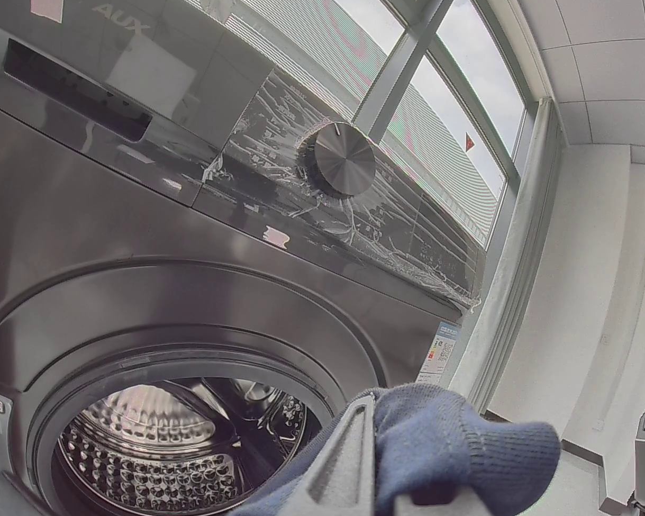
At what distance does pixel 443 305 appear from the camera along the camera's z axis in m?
0.321

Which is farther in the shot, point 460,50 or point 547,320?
point 547,320

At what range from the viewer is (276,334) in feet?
0.745

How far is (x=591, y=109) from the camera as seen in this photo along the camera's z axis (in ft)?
4.676

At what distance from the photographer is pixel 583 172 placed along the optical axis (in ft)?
5.831

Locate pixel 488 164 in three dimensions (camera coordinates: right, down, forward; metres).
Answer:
(1.177, -0.694, 1.684)

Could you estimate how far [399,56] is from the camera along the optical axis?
1068 mm

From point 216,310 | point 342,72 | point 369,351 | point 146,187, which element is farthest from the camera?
point 342,72

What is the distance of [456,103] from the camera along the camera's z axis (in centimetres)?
136.8

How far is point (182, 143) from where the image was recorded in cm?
15.4

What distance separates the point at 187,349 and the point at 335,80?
1201mm

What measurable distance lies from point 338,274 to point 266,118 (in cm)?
13.4

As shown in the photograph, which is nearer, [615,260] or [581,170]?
[615,260]

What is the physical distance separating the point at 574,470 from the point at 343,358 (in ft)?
7.780

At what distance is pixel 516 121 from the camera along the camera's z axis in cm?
178.6

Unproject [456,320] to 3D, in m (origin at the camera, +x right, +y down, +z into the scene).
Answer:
(0.187, 0.090, 0.350)

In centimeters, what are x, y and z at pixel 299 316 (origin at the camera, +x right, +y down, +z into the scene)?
(-2.0, 4.9, 23.1)

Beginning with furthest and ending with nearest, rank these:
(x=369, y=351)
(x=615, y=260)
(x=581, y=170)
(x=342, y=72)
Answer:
1. (x=581, y=170)
2. (x=615, y=260)
3. (x=342, y=72)
4. (x=369, y=351)

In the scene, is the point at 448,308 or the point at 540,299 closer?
the point at 448,308

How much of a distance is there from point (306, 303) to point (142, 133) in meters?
0.169

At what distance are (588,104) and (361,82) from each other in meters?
2.103

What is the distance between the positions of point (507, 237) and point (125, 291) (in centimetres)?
213.1

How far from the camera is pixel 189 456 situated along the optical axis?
0.474 meters
